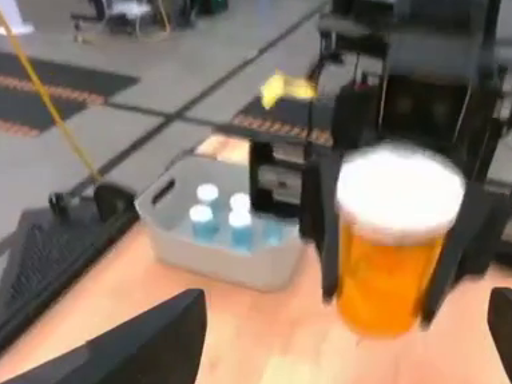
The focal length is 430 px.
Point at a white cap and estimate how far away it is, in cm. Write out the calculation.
Pixel: (401, 183)
Edges: (338, 178), (459, 208)
Apparent size = sqrt((459 - 338)**2 + (208 - 178)**2) = 125 px
Real size ~ 4.4 cm
Depth = focal length * real size / apparent size = 430 * 4.4 / 125 = 15.1 cm
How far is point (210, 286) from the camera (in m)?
0.52
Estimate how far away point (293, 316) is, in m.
0.49
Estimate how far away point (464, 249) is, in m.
0.21
